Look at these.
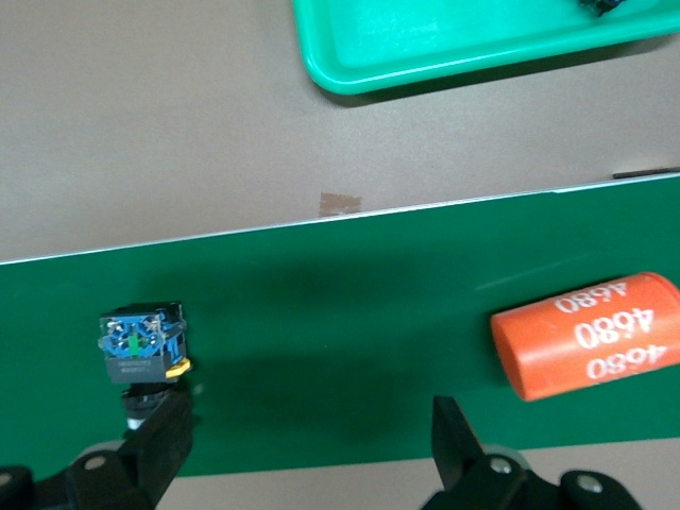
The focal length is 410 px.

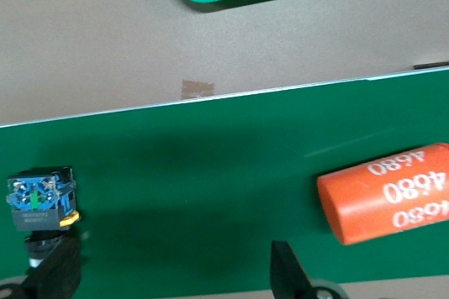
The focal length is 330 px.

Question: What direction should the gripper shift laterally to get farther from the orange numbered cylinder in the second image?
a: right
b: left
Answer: b

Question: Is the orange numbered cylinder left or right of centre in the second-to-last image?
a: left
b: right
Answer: b

